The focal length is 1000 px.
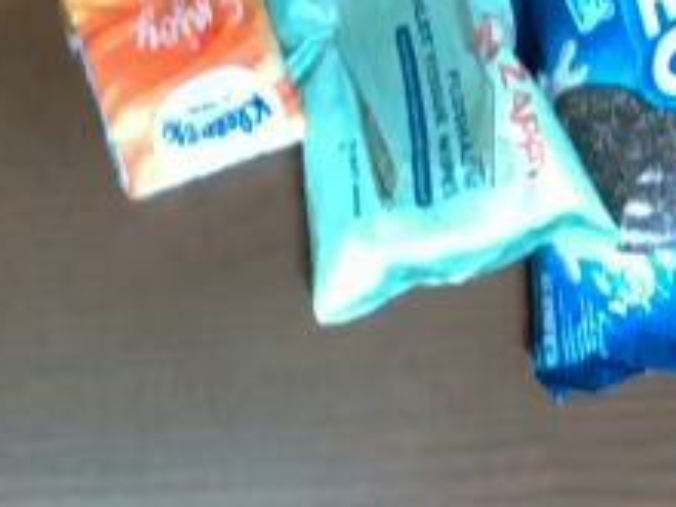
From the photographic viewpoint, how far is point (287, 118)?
10.86 inches

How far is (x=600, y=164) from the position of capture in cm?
28.9

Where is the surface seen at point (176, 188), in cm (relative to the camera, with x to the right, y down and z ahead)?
(-4.9, -2.0, 30.2)

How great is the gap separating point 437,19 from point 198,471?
145mm

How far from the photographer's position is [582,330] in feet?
0.981

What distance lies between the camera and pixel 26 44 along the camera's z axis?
29.4 cm

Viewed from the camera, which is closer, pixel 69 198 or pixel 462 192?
pixel 462 192

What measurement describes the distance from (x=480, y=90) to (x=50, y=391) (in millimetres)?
148

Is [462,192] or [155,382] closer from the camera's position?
[462,192]

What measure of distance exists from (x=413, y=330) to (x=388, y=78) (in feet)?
0.257

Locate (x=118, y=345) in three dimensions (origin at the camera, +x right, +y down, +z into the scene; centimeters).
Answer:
(-6.6, 2.8, 29.7)

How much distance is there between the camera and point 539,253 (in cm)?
30.4

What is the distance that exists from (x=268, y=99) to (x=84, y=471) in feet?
0.405

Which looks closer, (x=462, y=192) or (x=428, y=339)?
(x=462, y=192)

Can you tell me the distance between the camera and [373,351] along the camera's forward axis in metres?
0.311

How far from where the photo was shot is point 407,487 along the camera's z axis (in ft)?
1.024

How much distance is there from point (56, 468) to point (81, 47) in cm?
12.6

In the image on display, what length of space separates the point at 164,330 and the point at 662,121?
0.145 metres

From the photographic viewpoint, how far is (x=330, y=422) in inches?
12.14

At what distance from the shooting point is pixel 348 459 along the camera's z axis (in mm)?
309

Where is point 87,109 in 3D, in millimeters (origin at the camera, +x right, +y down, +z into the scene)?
(-76, -44, 297)
